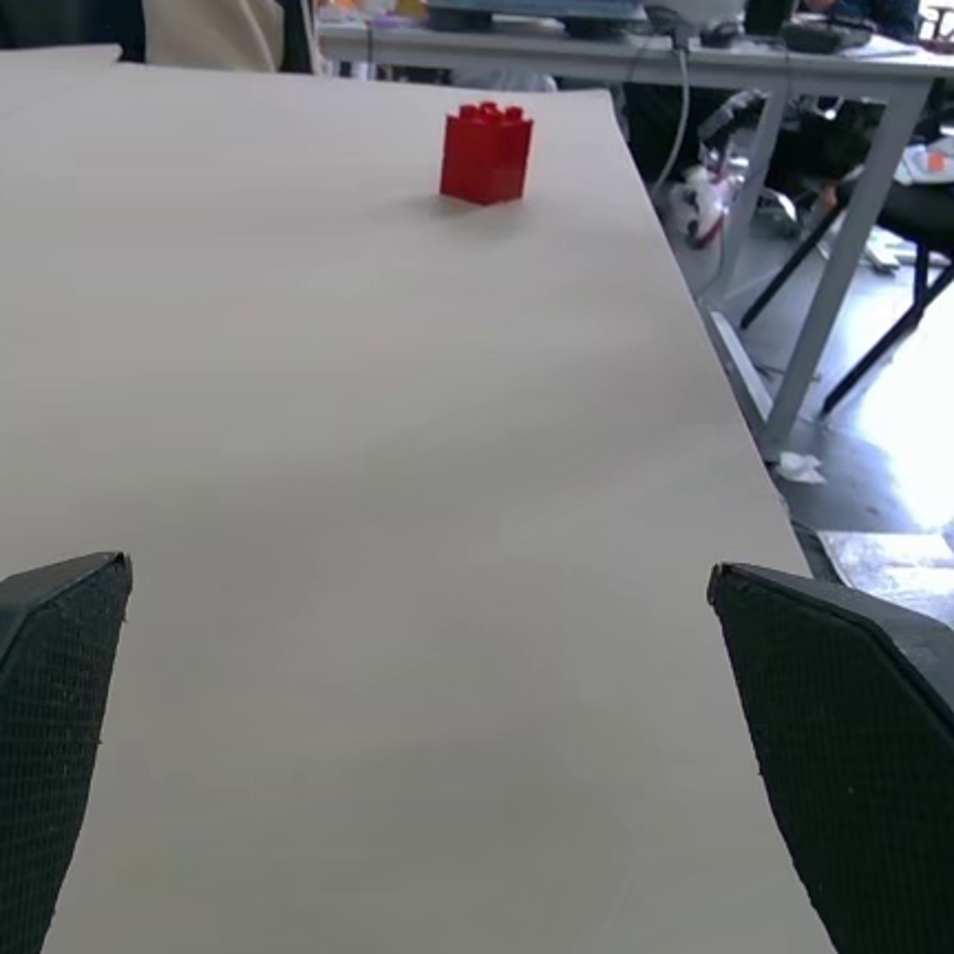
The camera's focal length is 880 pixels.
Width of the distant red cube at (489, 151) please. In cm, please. 4.5 cm or so.
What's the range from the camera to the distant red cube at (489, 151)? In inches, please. Around 17.0 in.
